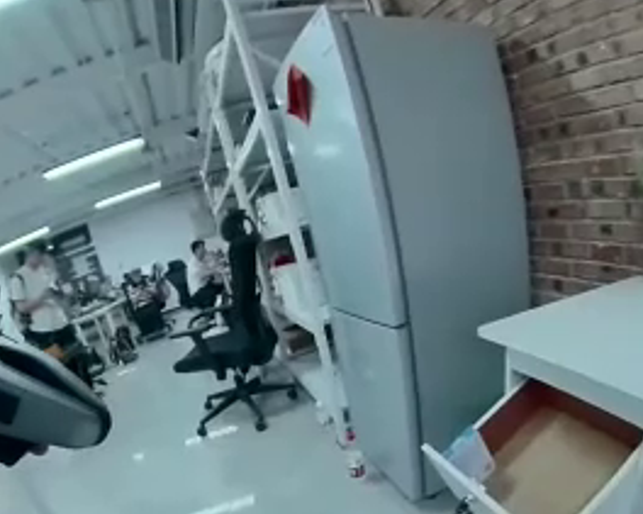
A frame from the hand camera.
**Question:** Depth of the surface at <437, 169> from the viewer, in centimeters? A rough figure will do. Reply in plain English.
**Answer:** Looking through the camera, the surface at <437, 169> is about 114 centimeters away.

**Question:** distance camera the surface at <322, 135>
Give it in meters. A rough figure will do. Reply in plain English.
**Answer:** The estimated depth of the surface at <322, 135> from the camera is 1.24 meters.

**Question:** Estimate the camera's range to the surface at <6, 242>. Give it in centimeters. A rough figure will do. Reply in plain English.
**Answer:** Seen from the camera, the surface at <6, 242> lies at a depth of 444 centimeters.

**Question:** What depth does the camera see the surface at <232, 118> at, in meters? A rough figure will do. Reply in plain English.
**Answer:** Relative to the camera, the surface at <232, 118> sits at a depth of 2.55 meters.

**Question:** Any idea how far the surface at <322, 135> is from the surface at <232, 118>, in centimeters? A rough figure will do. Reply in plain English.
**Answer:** The distance of the surface at <322, 135> from the surface at <232, 118> is about 155 centimeters.

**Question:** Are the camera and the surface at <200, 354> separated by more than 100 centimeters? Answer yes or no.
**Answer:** Yes

